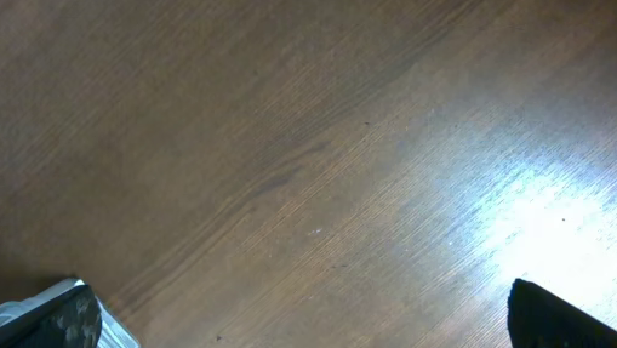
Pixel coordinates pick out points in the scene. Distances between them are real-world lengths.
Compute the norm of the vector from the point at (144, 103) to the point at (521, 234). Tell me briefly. approx 405 mm
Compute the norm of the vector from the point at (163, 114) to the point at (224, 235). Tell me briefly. approx 137 mm
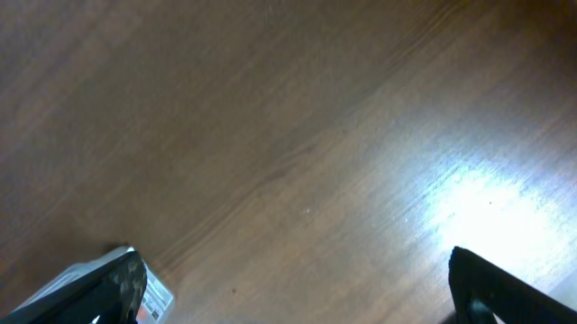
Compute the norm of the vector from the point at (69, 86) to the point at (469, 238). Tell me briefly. approx 585 mm
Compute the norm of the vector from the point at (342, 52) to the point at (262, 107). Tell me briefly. approx 127 mm
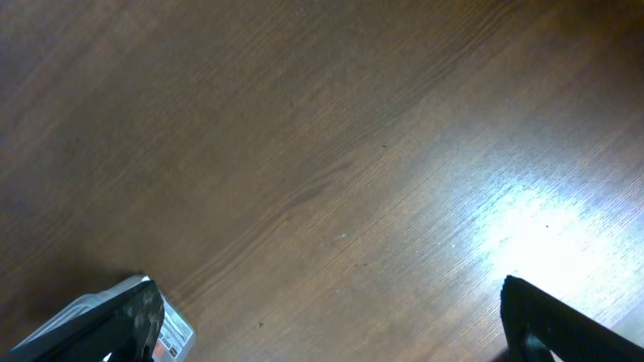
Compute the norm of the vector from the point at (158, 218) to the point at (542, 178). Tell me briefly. approx 473 mm
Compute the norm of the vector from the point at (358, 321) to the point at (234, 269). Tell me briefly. approx 168 mm
